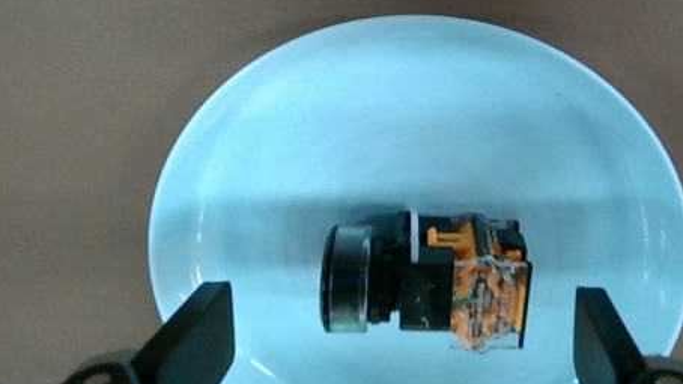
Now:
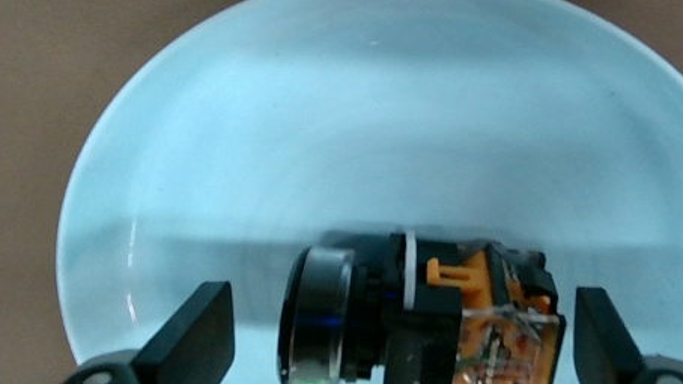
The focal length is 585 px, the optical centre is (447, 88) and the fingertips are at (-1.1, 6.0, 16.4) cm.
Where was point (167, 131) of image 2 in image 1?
[226, 141]
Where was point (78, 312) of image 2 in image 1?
[164, 277]
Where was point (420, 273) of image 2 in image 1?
[422, 238]
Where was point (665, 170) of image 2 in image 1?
[603, 149]
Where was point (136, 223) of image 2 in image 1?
[203, 211]
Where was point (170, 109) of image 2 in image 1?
[229, 124]
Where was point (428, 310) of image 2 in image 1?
[429, 262]
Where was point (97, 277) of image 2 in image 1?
[176, 251]
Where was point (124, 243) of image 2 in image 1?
[195, 225]
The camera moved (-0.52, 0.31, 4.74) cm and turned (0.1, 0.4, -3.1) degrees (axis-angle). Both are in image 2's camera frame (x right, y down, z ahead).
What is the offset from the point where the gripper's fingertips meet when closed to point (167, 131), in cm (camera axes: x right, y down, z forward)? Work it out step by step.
In image 1: (226, 141)
Lens distortion: small
Corrected for the turn = (226, 141) rotated by (-0.1, -0.4, 3.1) degrees = (219, 130)
Parallax in x = 219 - 167 = 52 px
Pixels from centre = 219 - 447 = -228 px
Depth = (focal length × move right - pixels from centre × move ahead) / parallax = (585 × (-0.52) - (-228) × 4.74) / 52 = (-304.2 - (-1080.72)) / 52 = 776.52 / 52 = 14.9 cm
Right of the camera = (x - centre x) × depth / focal length = (167 - 447) × 14.9 / 585 = -7.1 cm
Down from the camera = (y - centre y) × depth / focal length = (131 - 88) × 14.9 / 585 = 1.1 cm
From the fingertips = (right, down, depth) - fingertips = (-7.1, 1.1, 14.9) - (-1.1, 6.0, 16.4) = (-6.0, -4.9, -1.5) cm
Between the fingers? no
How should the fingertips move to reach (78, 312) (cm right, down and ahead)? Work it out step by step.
In image 1: (164, 277)
Lens distortion: small
Corrected for the turn = (164, 277) rotated by (-0.1, -0.4, 3.1) degrees = (149, 263)
Parallax in x = 149 - 78 = 71 px
Pixels from centre = 149 - 447 = -298 px
Depth = (focal length × move right - pixels from centre × move ahead) / parallax = (585 × (-0.52) - (-298) × 4.74) / 71 = (-304.2 - (-1412.52)) / 71 = 1108.32 / 71 = 15.6 cm
Right of the camera ≈ -10.0 cm
Down from the camera ≈ 6.1 cm
From the fingertips = (right, down, depth) - fingertips = (-10.0, 6.1, 15.6) - (-1.1, 6.0, 16.4) = (-8.9, 0.1, -0.8) cm
Between the fingers? no
